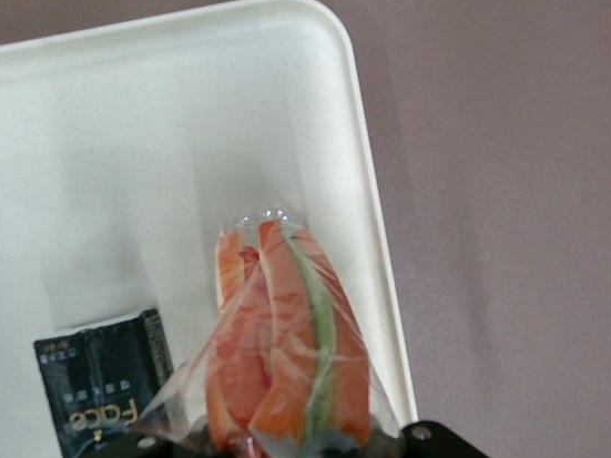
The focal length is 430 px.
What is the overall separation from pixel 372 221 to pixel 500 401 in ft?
0.390

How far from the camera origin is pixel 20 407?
22.7 centimetres

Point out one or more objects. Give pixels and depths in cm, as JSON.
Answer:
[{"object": "wrapped sandwich", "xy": [282, 355], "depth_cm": 10.9}, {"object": "small black packet", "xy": [99, 393], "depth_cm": 19.6}, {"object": "tray", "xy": [126, 143], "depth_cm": 22.7}]

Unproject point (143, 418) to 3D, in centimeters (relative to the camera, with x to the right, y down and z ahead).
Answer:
(-7.2, 8.5, 18.9)

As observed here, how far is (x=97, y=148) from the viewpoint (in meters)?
0.227

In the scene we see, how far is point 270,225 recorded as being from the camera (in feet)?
0.575

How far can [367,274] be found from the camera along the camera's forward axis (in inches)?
8.73

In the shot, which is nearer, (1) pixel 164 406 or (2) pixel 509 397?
(1) pixel 164 406

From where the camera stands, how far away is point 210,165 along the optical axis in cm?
22.5

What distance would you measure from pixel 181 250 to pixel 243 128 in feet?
0.234

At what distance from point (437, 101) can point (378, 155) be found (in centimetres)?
4.2

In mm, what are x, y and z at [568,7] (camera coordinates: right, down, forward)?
(138, -116, 221)

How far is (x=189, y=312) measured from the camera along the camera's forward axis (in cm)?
22.4

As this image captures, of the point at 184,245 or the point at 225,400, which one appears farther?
the point at 184,245

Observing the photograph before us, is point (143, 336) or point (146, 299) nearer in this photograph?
point (143, 336)

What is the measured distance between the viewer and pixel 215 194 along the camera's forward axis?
0.738 feet

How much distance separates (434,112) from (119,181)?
16.9cm

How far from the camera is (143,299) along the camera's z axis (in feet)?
0.739
